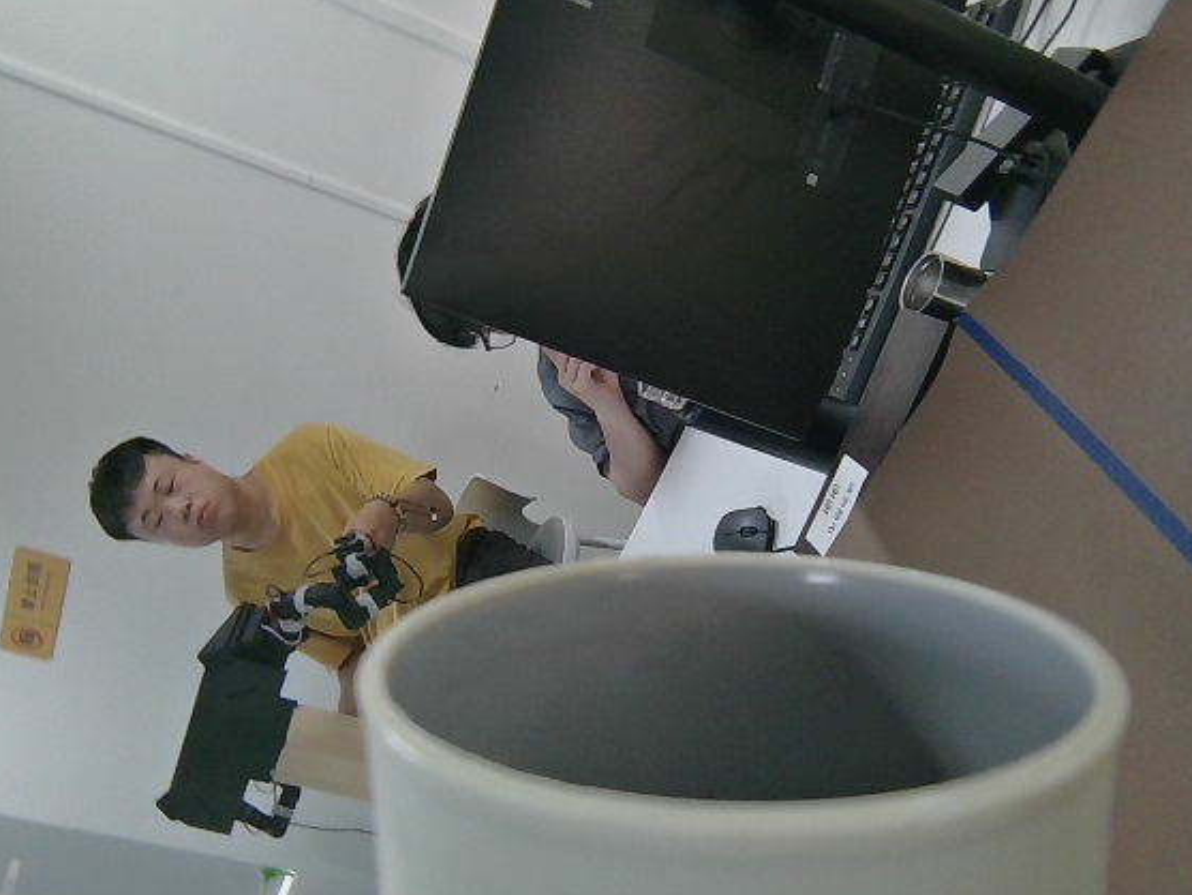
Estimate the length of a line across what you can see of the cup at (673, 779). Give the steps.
Real span ≈ 7.6 cm
Opposite edges: (371, 779), (1113, 779)
Apparent span = 1113 - 371 = 742 px
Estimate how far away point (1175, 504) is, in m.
0.448
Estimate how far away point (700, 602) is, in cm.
15.0
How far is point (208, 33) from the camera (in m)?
2.234
